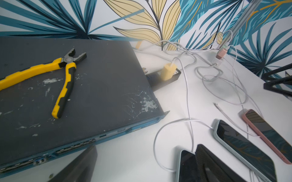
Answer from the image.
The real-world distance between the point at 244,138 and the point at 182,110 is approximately 7 inches.
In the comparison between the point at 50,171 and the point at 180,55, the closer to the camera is the point at 50,171.
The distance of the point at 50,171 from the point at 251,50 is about 40 inches.
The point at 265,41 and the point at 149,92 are 31 inches apart.
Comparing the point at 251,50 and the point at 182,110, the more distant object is the point at 251,50.
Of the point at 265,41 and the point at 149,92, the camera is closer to the point at 149,92.
